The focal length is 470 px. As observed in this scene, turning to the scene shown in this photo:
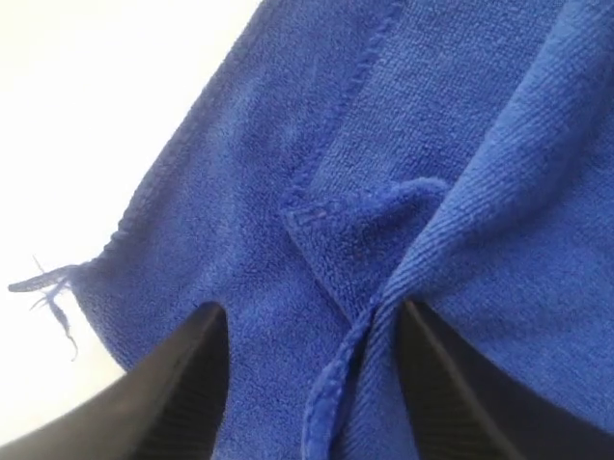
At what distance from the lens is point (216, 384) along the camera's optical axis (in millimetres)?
107

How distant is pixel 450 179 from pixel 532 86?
0.033 meters

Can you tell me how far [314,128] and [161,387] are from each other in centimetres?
10.0

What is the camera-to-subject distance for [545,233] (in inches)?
5.33

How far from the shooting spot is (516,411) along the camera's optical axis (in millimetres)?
72

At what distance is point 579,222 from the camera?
0.135 m

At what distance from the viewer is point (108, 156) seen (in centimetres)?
19.0

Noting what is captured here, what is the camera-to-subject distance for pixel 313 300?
0.164m

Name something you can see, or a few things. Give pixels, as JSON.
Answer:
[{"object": "frayed thread", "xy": [58, 312]}]

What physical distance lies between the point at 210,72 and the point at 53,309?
110 mm

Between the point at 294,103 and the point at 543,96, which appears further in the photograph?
the point at 294,103

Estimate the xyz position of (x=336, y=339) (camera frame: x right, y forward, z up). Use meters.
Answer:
(0.010, 0.163, -0.037)

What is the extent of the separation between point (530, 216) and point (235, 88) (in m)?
0.103

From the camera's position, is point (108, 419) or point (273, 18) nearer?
point (108, 419)

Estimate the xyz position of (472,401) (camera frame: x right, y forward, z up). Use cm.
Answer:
(2.5, 7.5, -2.6)

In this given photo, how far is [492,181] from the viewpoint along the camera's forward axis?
4.91 inches

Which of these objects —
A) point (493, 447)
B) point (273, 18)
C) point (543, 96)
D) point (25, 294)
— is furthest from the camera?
point (25, 294)

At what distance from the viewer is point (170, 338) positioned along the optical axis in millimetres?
97
